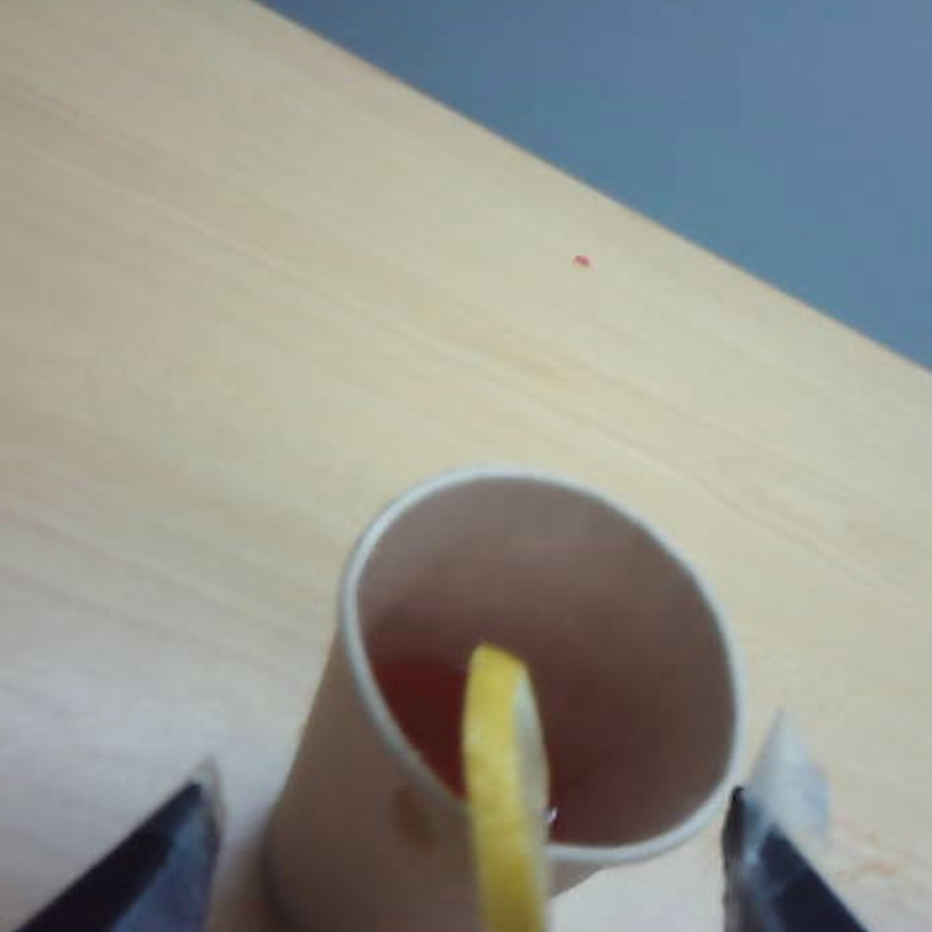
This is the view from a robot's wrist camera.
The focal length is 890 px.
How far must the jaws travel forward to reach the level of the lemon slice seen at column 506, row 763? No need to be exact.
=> 1 cm.
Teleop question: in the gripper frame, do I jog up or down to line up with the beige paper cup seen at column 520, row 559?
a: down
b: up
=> a
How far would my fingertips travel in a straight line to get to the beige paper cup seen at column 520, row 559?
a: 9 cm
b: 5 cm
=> a
